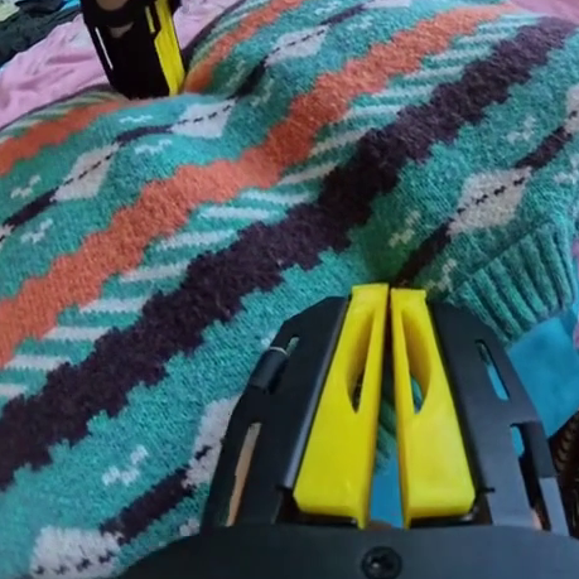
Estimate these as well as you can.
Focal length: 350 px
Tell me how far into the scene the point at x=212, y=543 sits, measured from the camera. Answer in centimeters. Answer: 5.3 cm
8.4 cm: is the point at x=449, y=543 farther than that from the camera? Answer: no
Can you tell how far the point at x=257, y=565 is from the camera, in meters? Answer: 0.048 m
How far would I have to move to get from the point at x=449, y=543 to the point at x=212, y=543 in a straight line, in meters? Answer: 0.039 m
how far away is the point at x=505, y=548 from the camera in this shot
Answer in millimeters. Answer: 40 mm
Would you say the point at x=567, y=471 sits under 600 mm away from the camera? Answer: yes
